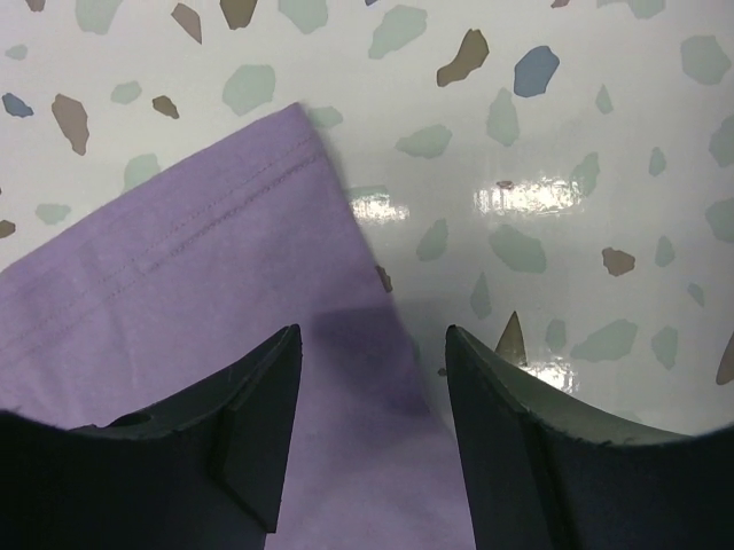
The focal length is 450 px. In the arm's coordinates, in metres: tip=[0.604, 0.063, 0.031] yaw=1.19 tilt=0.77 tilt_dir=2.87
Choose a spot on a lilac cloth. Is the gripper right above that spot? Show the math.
Lilac cloth: at (237, 245)
Where the gripper would land: (374, 330)
Error right in the picture ≈ -0.049 m
Error up in the picture ≈ 0.030 m
Picture right, in the arm's axes = (cos(yaw), sin(yaw)) = (cos(1.19), sin(1.19)) = (0.372, 0.928)
Picture up, in the arm's axes = (-sin(yaw), cos(yaw)) = (-0.928, 0.372)
Move = error right × picture right + error up × picture up = -0.049 × (0.372, 0.928) + 0.030 × (-0.928, 0.372) = (-0.046, -0.034) m
New position = tip + move = (0.604, 0.063) + (-0.046, -0.034) = (0.558, 0.029) m
Length of the move = √((-0.046)² + (-0.034)²) = 0.057 m
Lined up (within 0.02 m)? 0.057 ≥ 0.02, so no
